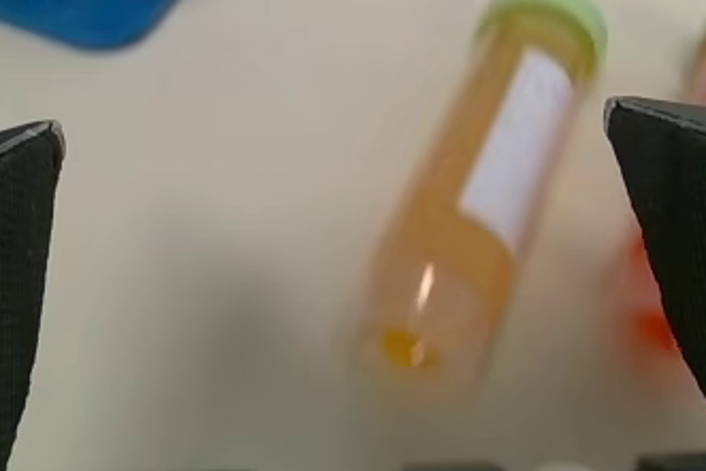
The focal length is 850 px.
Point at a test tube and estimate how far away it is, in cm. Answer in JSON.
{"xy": [451, 250], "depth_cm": 17.8}
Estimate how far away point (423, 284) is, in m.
0.17
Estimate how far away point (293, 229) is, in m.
0.20
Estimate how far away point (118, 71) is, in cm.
22.8
